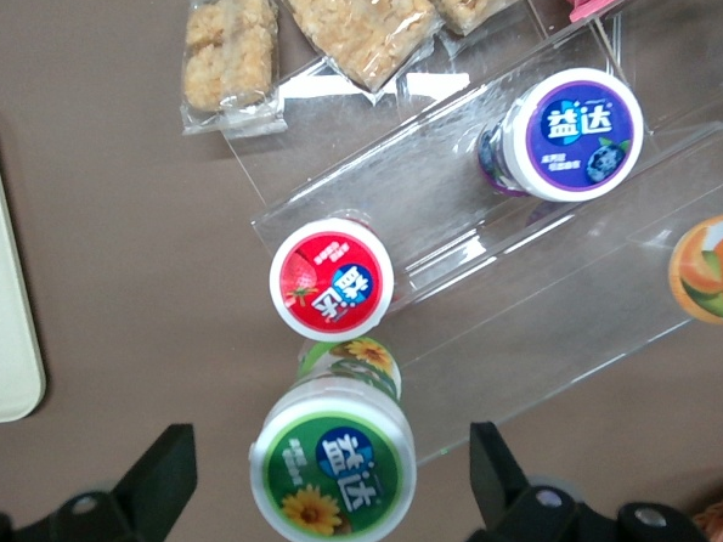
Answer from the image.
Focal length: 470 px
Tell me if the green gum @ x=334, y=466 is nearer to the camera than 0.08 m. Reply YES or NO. NO
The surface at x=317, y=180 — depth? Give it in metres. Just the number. 0.36
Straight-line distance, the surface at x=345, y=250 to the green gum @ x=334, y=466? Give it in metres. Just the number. 0.09
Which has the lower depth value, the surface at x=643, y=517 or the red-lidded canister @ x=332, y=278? surface at x=643, y=517
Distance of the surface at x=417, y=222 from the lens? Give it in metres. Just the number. 0.36
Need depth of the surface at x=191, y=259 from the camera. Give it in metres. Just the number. 0.38
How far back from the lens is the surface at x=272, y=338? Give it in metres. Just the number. 0.38
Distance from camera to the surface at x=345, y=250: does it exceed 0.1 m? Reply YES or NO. YES
